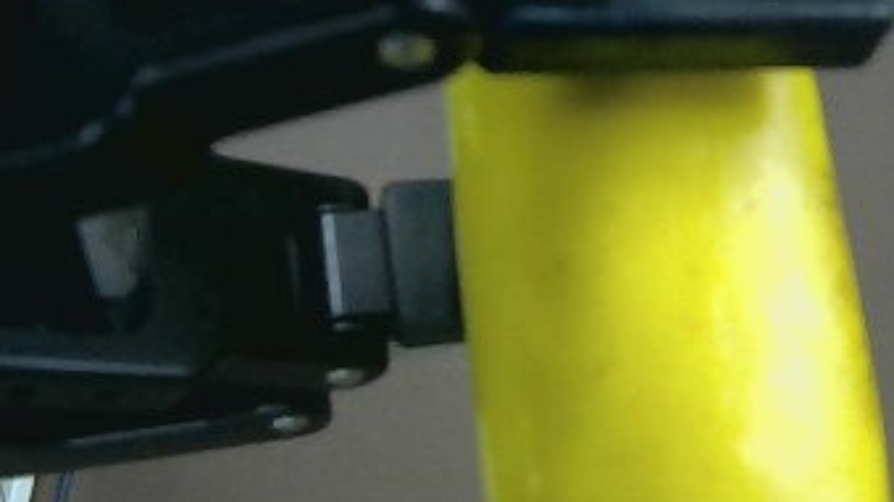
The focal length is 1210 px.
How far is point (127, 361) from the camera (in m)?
0.14
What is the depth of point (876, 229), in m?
0.37
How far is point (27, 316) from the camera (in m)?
0.13
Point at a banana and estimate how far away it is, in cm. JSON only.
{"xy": [679, 416], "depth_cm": 11.0}
